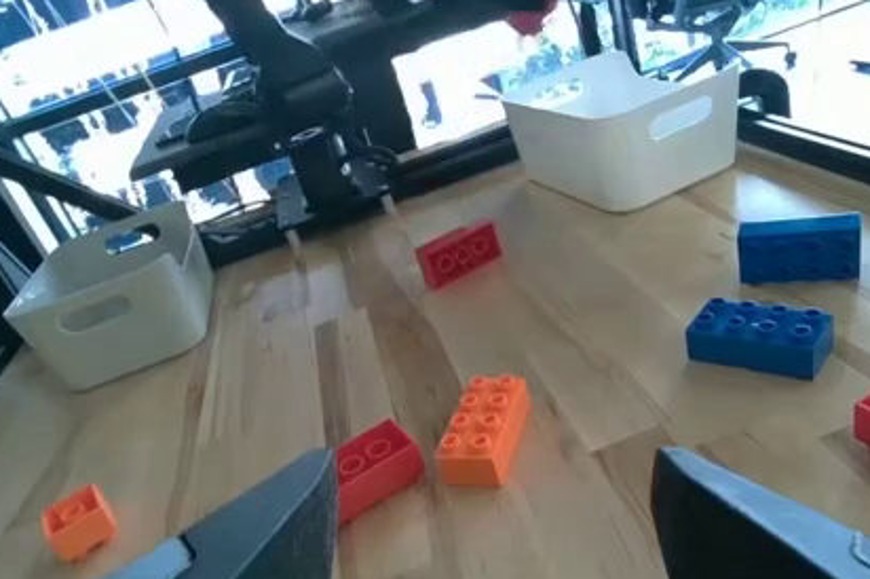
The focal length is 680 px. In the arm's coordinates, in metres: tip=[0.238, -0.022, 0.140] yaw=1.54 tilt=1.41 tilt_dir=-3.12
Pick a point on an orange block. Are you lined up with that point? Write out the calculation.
Orange block: pixel (474, 455)
Going straight down, the gripper lands: below the picture
Error right in the picture ≈ -0.034 m
Error up in the picture ≈ 0.179 m
Picture right, in the arm's axes = (cos(yaw), sin(yaw)) = (cos(1.54), sin(1.54)) = (0.031, 1.000)
Picture up, in the arm's axes = (-sin(yaw), cos(yaw)) = (-1.000, 0.031)
Move = error right × picture right + error up × picture up = -0.034 × (0.031, 1.000) + 0.179 × (-1.000, 0.031) = (-0.180, -0.028) m
Goal = tip + move = (0.238, -0.022) + (-0.180, -0.028) = (0.058, -0.050) m
Distance to move = √((-0.180)² + (-0.028)²) = 0.182 m
Lined up (within 0.02 m)? 0.182 ≥ 0.02, so no
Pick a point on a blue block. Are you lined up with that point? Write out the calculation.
Blue block: pixel (746, 334)
Going straight down, the gripper lands: below the picture
Error right in the picture ≈ 0.112 m
Error up in the picture ≈ 0.222 m
Picture right, in the arm's axes = (cos(yaw), sin(yaw)) = (cos(1.54), sin(1.54)) = (0.031, 1.000)
Picture up, in the arm's axes = (-sin(yaw), cos(yaw)) = (-1.000, 0.031)
Move = error right × picture right + error up × picture up = 0.112 × (0.031, 1.000) + 0.222 × (-1.000, 0.031) = (-0.219, 0.119) m
Goal = tip + move = (0.238, -0.022) + (-0.219, 0.119) = (0.019, 0.097) m
Distance to move = √((-0.219)² + 0.119²) = 0.249 m
Lined up (within 0.02 m)? 0.249 ≥ 0.02, so no
